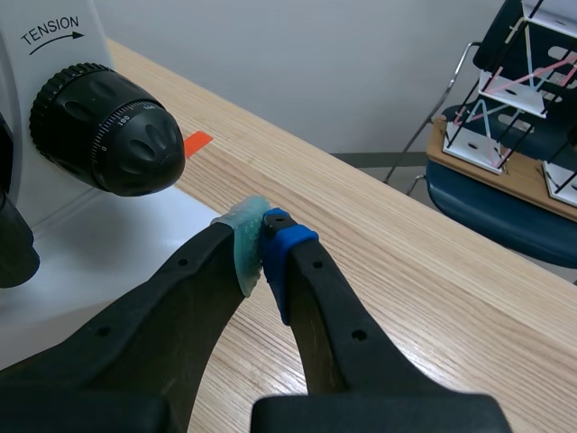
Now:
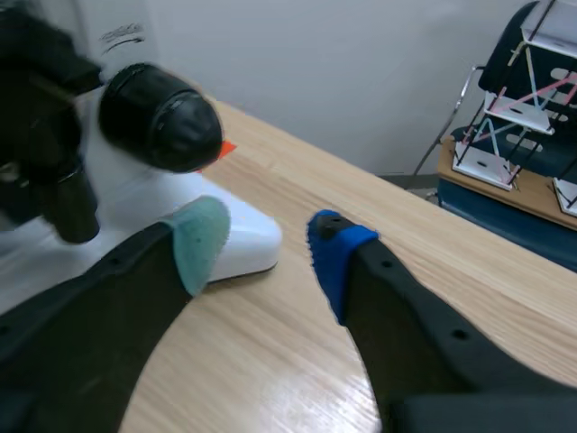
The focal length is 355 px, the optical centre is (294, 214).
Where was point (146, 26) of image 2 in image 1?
[86, 18]
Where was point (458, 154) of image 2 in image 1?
[449, 135]
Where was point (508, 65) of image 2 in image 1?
[506, 42]
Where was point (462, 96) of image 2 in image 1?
[455, 74]
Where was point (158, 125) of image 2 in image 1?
[102, 146]
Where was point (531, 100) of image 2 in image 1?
[527, 81]
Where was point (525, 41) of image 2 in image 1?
[524, 18]
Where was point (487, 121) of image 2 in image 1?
[480, 102]
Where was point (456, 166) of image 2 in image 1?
[446, 148]
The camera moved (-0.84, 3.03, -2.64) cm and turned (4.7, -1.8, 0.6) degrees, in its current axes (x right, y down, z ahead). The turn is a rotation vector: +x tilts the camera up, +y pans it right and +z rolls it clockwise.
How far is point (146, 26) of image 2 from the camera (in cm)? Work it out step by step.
In image 1: (86, 18)
Lens distortion: small
With the camera's turn undone = (86, 18) rotated by (-4.7, 1.8, -0.6) degrees = (107, 59)
Disparity in x = 107 - 146 = -39 px
Pixels from centre = 107 - 294 = -187 px
Depth = (focal length * move right - pixels from centre * move ahead) / disparity = (355 * (-0.84) - (-187) * (-2.64)) / (-39) = (-298.2 - 493.68) / (-39) = -791.88 / (-39) = 20.3 cm
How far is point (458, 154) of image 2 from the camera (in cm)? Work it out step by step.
In image 1: (449, 135)
Lens distortion: small
With the camera's turn undone = (449, 135) rotated by (-4.7, 1.8, -0.6) degrees = (459, 163)
Disparity in y = 163 - 154 = 9 px, too small to triangulate
Depth by eye ≈ 109.6 cm
